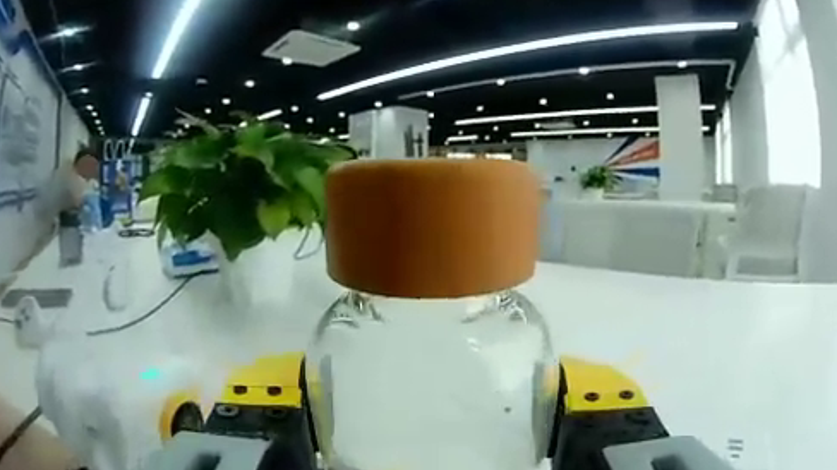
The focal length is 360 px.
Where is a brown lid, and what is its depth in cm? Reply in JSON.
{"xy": [417, 228], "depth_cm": 7.3}
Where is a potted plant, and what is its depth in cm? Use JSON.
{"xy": [235, 186], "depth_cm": 45.6}
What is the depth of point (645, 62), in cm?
398.2
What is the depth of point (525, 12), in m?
3.347
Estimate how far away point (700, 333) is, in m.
0.378
